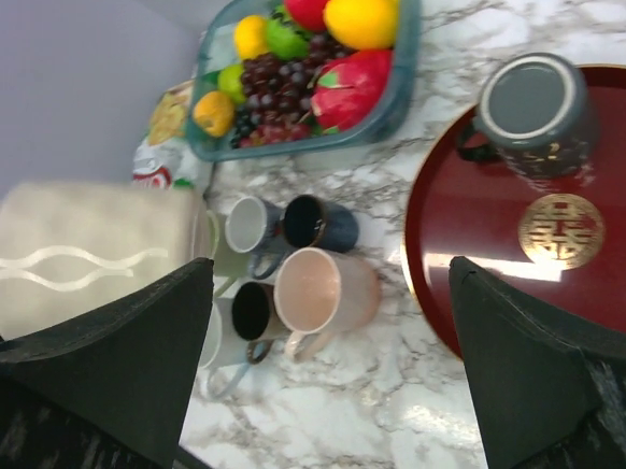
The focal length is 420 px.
Input: Which lateral side of the fingertips, as seen in the photo, is the cream mug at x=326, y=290 on?
Output: left
Input: Does the distance from the fingertips to the white handle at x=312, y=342, in a straight line, come to at most 210 millimetres?
Output: no
